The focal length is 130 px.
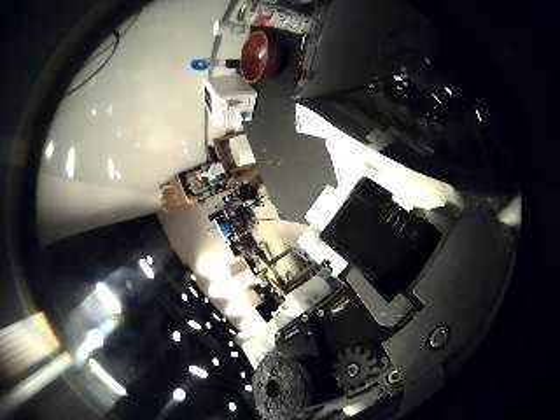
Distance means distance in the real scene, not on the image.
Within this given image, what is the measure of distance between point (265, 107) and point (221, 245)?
19.351ft

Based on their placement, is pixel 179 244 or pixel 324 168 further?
pixel 179 244

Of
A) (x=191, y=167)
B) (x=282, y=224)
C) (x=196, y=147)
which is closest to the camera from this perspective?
(x=196, y=147)

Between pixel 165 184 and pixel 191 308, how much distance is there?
4.651 meters

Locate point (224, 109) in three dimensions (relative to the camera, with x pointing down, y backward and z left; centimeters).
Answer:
(-40.5, -44.1, 22.1)

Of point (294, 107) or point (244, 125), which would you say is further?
point (244, 125)

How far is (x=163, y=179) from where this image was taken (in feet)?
5.519

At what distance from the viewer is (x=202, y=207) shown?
5.287 metres

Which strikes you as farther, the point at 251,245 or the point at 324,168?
the point at 251,245

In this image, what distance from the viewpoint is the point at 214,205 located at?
5.479m

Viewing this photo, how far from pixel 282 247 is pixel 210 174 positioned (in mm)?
2580

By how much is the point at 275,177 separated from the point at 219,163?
3.071ft

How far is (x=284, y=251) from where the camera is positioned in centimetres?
294.5

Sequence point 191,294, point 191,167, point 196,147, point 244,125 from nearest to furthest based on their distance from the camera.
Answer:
point 244,125 < point 196,147 < point 191,167 < point 191,294

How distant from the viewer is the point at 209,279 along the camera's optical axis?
5024 millimetres

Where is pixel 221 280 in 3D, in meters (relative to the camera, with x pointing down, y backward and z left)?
(3.359, -5.199, 2.587)

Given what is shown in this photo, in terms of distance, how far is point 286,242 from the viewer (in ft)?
9.569

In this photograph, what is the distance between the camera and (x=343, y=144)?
0.882ft

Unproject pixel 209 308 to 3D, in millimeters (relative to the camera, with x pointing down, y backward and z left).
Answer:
(4594, -4510, 3117)

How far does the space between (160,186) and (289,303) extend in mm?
2757

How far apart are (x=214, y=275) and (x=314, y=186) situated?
637.9 centimetres

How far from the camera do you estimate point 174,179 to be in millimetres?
1853

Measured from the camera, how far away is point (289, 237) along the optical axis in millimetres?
2651
